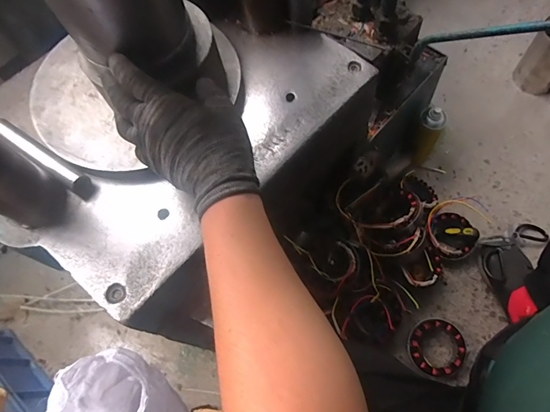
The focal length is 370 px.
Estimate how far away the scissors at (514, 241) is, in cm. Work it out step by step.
Opposite edges: (480, 263), (549, 237)
Actual size parallel to the image plane: about 17.4 cm
Size in the image = sqrt((549 - 480)^2 + (263 - 237)^2) = 74 px
Depth = focal length * actual size / size in the image = 370 * 17.4 / 74 = 87.0 cm
